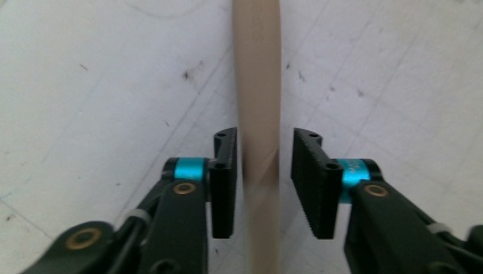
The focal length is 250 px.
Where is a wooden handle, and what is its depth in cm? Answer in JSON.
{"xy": [256, 43], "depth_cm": 9.7}
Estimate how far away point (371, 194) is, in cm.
6.3
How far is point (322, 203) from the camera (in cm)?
7.1
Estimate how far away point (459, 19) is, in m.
0.125
